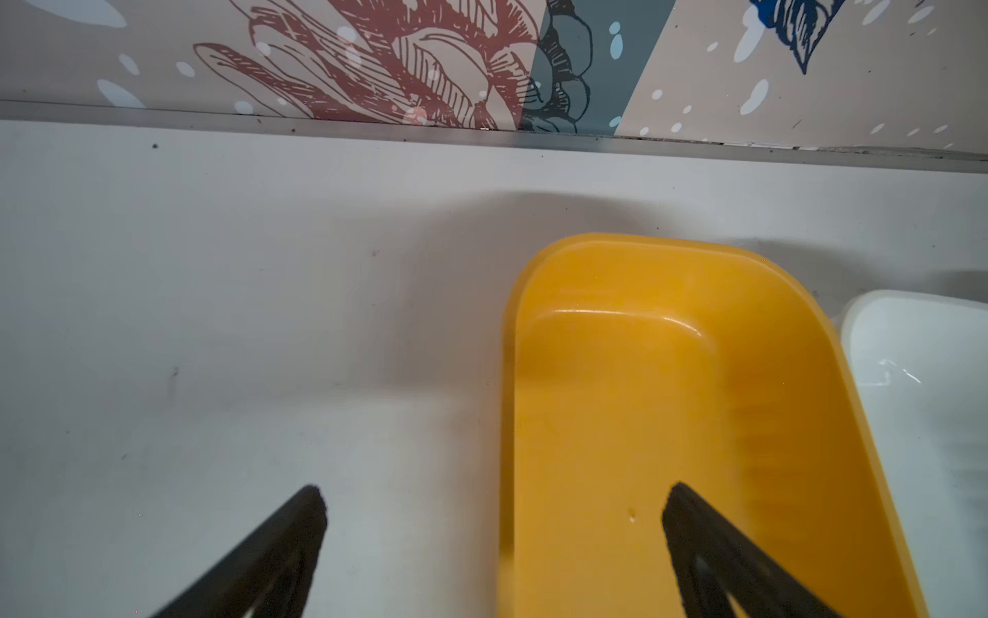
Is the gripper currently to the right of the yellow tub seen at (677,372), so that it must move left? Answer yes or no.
No.
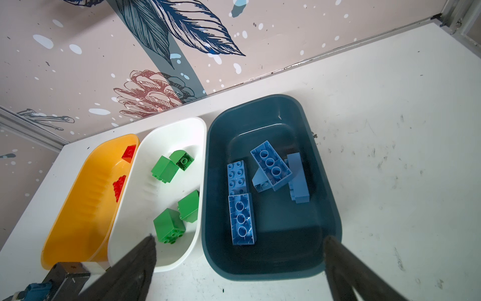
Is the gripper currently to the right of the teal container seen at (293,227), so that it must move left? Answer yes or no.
No.
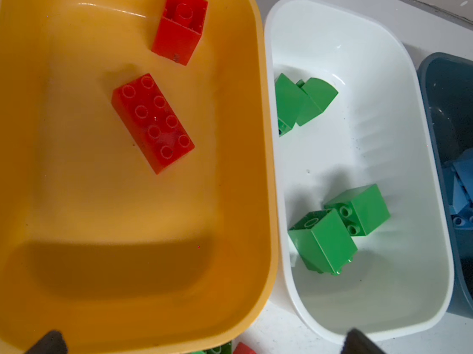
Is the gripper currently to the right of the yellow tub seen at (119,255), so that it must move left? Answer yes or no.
Yes.
